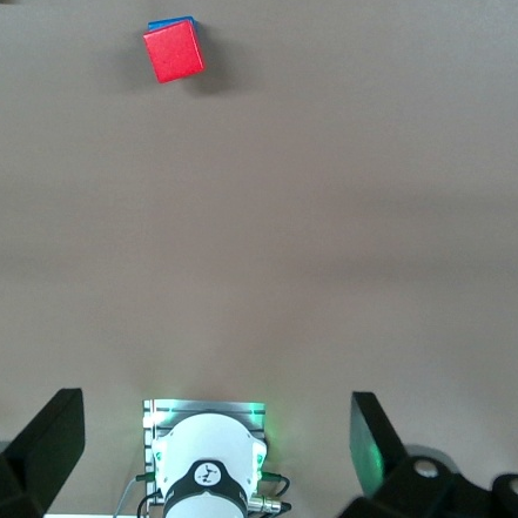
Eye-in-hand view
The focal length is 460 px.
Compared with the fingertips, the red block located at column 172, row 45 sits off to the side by 6.6 cm to the left.
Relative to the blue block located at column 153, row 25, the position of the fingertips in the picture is lower.
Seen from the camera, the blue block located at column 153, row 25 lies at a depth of 48.8 cm.
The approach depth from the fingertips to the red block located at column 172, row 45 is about 31.8 cm.
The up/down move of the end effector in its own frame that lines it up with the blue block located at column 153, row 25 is 25.0 cm up.
